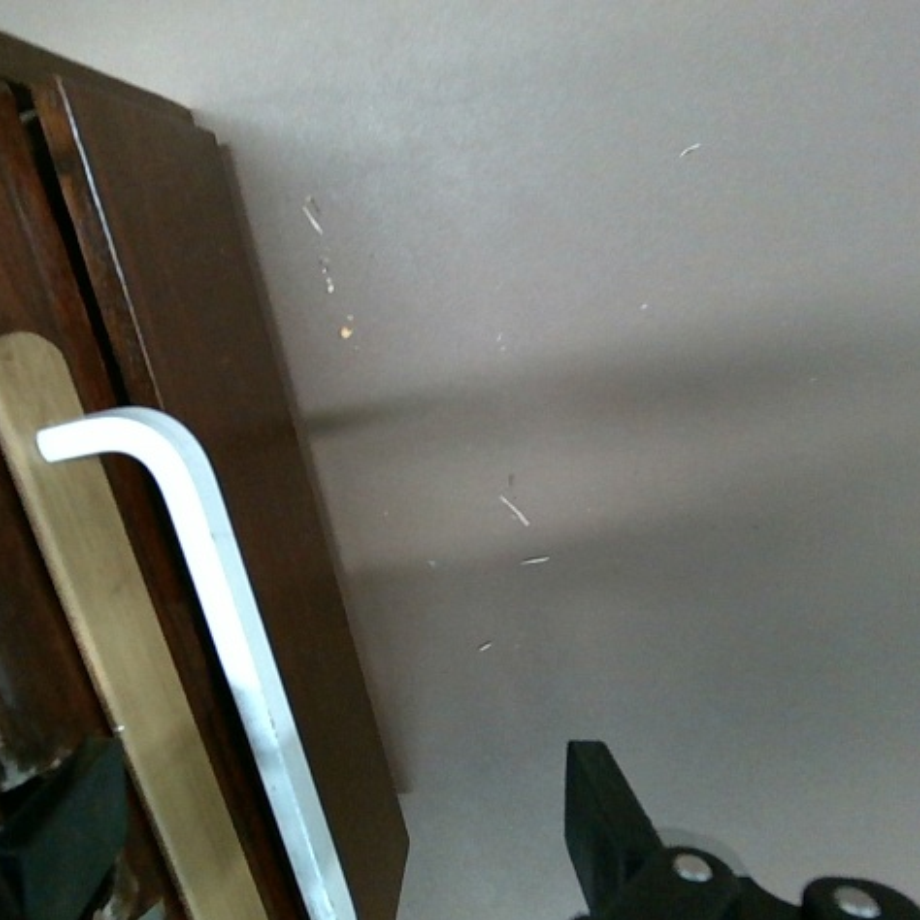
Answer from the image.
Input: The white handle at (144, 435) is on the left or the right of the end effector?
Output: Left for the white handle at (144, 435).
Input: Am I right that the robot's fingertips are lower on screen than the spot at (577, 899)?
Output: No.
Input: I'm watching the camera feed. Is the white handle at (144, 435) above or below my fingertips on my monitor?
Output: The white handle at (144, 435) appears above the fingertips in the shot.
